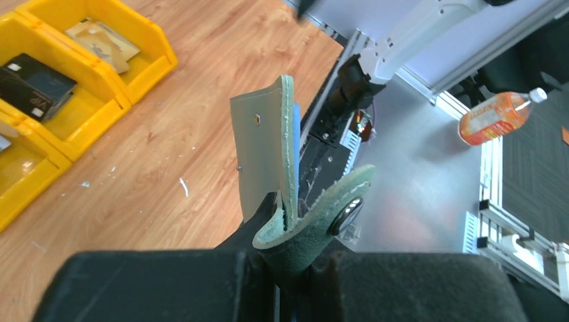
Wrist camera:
If something struck the yellow bin at (155, 57) on its right as seen in the photo, would the yellow bin at (155, 57) move toward the edge or the middle of the frame?
Answer: The edge
For a person standing where the camera is and facing the same way, which hand, left or right, is farther from the orange bottle at (498, 115)?
Answer: Left
